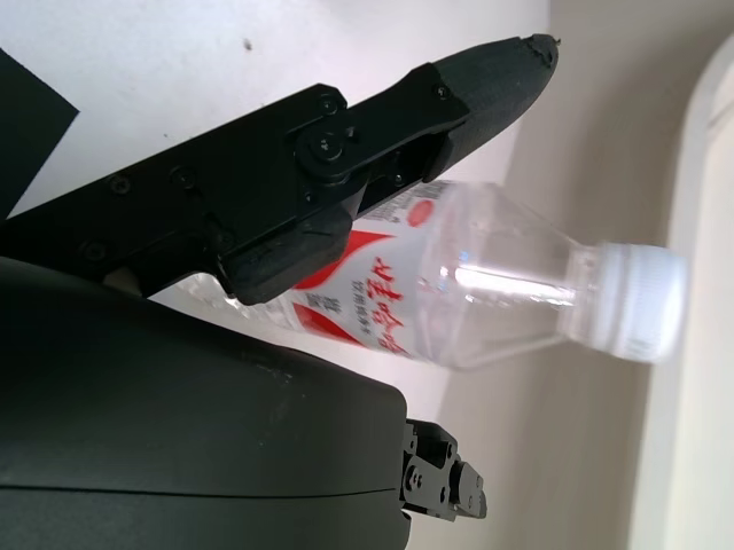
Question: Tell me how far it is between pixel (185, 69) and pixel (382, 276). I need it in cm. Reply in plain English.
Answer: I get 11.6 cm.

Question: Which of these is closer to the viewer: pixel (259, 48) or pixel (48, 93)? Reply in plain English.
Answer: It looks like pixel (48, 93) is nearer.

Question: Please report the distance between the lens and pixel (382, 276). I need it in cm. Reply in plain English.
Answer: Maybe 12.4 cm.

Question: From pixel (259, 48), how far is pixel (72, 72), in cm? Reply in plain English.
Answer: Just about 8.8 cm.

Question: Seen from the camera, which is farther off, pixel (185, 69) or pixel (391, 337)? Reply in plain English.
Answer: Farther: pixel (185, 69)

